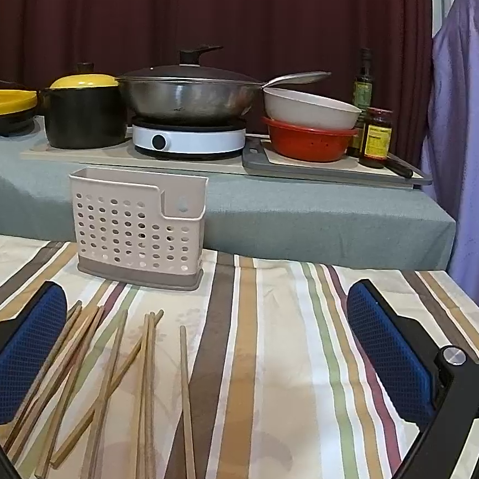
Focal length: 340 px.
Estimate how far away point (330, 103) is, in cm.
79.5
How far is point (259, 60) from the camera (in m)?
1.029
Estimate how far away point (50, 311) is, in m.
0.097
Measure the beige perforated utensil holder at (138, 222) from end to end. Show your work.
Physical size ≈ 16.0 cm
Endpoints: (130, 283), (140, 171)
Size in pixels = √((140 - 130)² + (283 - 171)²) = 112 px
